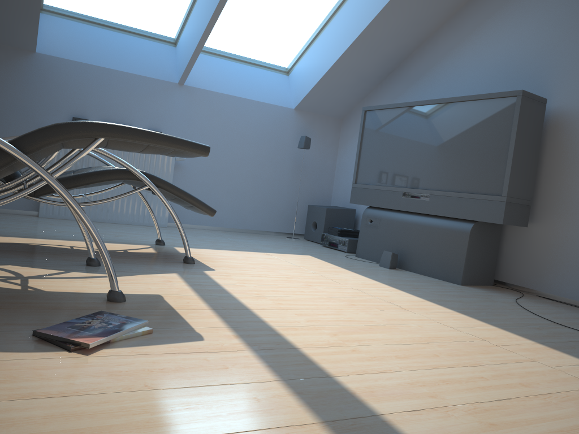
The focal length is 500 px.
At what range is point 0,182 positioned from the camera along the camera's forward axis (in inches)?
106

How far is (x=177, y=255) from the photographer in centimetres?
343

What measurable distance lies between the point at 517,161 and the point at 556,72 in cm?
80

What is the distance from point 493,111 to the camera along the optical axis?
3.69 meters

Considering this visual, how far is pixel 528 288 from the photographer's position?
12.4 feet

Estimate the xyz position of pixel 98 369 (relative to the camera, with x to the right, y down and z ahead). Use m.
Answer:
(-0.51, 0.40, 1.33)

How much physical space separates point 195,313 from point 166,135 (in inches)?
29.8

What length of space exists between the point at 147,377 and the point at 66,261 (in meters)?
1.64

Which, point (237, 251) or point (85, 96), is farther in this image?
point (85, 96)

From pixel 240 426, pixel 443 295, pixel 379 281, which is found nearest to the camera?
pixel 240 426

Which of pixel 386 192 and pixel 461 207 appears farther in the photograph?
pixel 386 192

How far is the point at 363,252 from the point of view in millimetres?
4661

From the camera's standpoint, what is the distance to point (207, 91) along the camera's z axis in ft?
17.6

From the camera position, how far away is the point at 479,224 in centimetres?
378

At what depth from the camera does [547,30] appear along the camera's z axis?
3830 mm

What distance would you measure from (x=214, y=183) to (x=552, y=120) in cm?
333

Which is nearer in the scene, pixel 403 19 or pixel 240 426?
pixel 240 426

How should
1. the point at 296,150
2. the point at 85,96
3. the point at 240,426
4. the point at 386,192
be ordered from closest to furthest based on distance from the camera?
the point at 240,426, the point at 386,192, the point at 85,96, the point at 296,150

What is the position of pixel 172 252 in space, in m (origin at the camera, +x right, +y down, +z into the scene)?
(-0.82, 0.25, 3.53)

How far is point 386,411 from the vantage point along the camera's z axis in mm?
1295

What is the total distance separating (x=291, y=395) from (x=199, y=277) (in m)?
1.54

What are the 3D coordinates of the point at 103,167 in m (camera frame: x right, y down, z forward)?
(-1.27, -0.34, 3.44)

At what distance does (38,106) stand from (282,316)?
3.70 m
